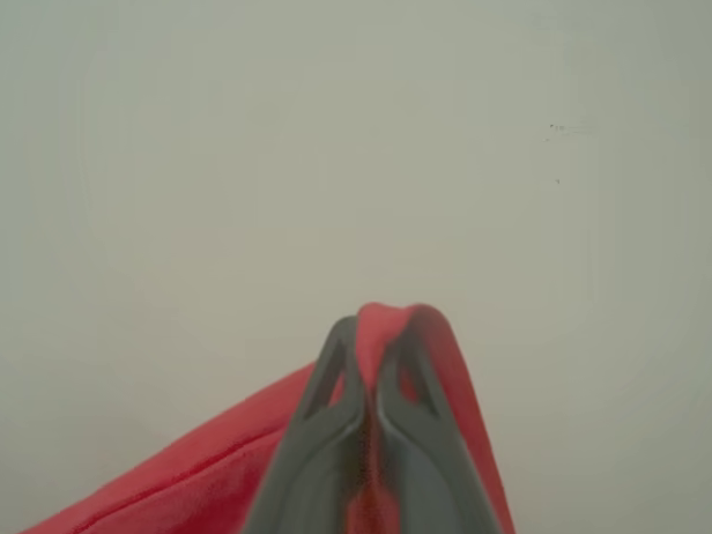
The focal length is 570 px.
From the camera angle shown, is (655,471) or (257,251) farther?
(257,251)

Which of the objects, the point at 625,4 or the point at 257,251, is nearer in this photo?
the point at 625,4

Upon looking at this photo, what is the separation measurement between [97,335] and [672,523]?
13.73 inches

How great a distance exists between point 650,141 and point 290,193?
0.183 meters

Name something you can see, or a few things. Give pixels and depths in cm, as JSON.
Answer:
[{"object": "wall", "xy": [0, 89], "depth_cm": 39.4}]

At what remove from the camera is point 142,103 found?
0.345 meters

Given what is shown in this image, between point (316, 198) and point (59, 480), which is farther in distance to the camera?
point (59, 480)

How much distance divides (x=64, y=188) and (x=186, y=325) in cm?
12.2

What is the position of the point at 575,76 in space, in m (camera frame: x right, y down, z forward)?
(0.105, -0.090, 0.270)

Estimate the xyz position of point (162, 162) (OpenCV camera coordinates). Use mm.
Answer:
(-111, -60, 344)

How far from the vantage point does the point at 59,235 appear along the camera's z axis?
37.6cm

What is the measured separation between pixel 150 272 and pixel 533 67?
24.2 centimetres

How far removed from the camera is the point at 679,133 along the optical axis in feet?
0.848

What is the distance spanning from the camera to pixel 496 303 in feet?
0.936

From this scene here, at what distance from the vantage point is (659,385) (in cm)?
26.4

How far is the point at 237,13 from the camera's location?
1.038 feet

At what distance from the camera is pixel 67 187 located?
37.3 cm

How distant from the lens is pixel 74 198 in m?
0.371
